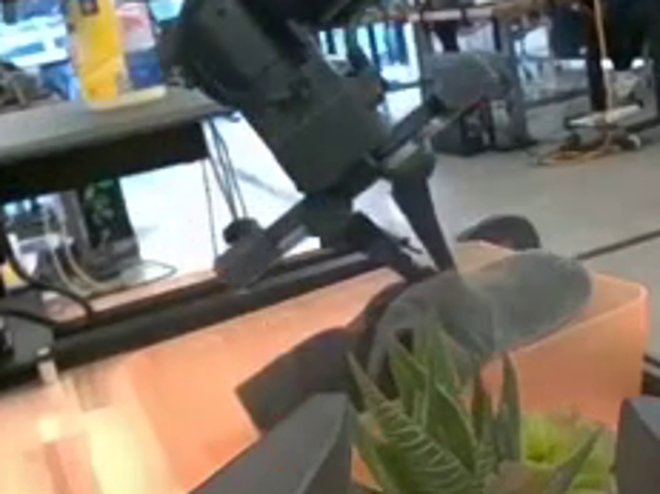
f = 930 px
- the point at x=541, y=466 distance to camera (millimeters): 300
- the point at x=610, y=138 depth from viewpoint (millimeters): 4540
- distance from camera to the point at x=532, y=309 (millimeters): 489
